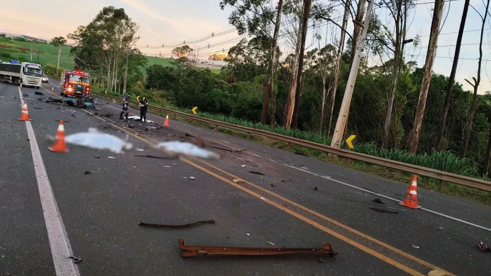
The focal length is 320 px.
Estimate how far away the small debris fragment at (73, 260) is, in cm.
332.8
